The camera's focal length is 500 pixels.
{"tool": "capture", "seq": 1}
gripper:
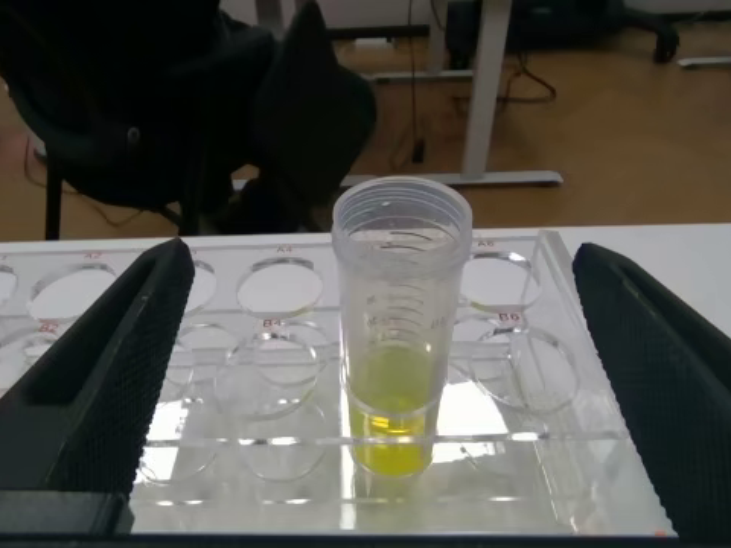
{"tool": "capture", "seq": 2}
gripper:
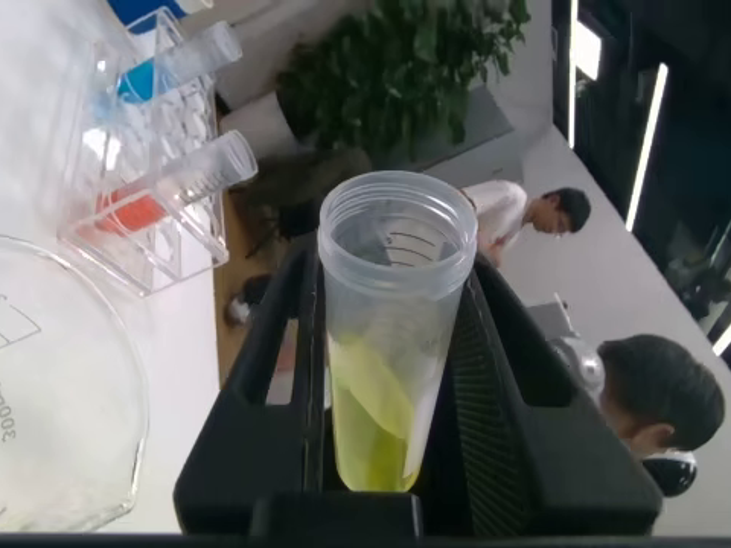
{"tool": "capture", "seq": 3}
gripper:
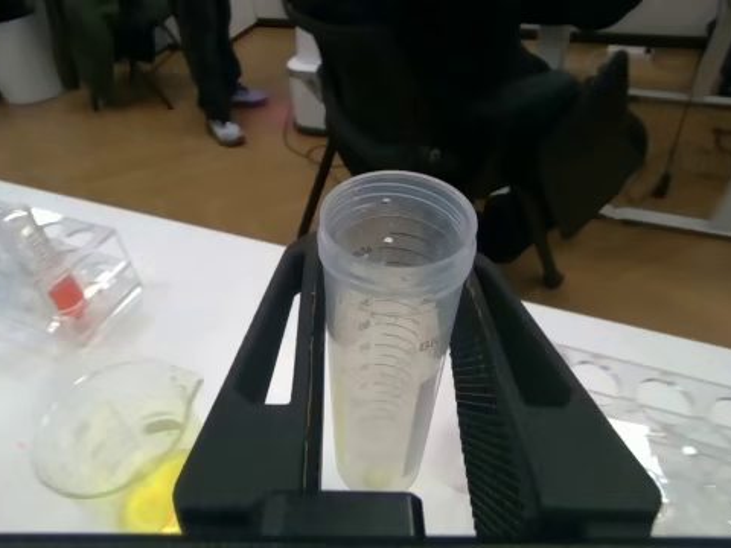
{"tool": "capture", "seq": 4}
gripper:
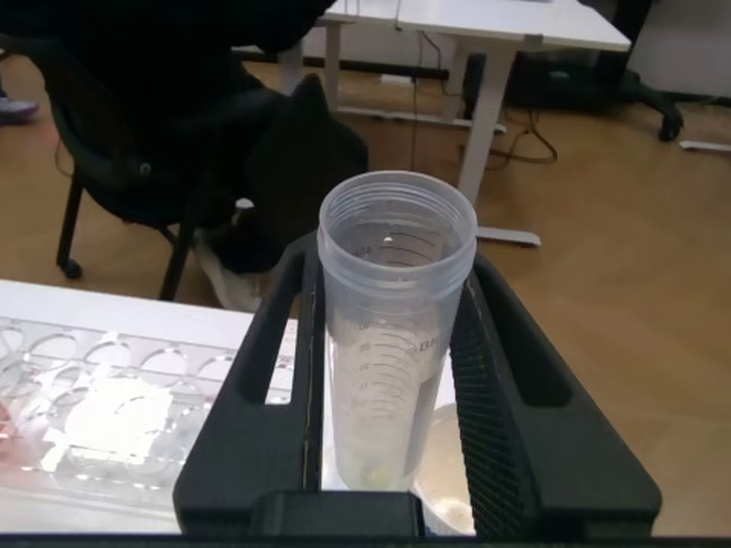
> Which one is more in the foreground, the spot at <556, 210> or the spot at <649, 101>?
the spot at <556, 210>
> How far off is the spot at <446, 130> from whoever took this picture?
243.3 cm
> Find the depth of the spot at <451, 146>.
230.5 cm
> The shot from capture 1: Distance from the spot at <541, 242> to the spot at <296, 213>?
98.1 cm
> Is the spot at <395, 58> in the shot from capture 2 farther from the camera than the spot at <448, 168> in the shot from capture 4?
yes
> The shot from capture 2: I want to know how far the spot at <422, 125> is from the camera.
308.3 cm
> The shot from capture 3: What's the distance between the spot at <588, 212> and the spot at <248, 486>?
114.4 cm
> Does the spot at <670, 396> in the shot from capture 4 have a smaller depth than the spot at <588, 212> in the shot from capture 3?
no
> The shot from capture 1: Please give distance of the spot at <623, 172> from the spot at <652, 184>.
9.7 cm
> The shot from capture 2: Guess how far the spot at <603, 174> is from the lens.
518.7 cm
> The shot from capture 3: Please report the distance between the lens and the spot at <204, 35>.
198.0 cm
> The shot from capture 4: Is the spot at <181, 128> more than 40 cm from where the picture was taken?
yes
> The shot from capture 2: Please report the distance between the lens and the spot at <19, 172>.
27.9 cm
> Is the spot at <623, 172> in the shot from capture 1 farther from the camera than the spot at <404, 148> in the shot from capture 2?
no
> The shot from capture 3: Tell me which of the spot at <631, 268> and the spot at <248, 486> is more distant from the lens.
the spot at <631, 268>
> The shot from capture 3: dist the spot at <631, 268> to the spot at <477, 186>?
74.6 cm
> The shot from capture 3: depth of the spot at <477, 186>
95.8 cm
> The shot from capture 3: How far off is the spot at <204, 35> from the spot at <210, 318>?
191.7 cm
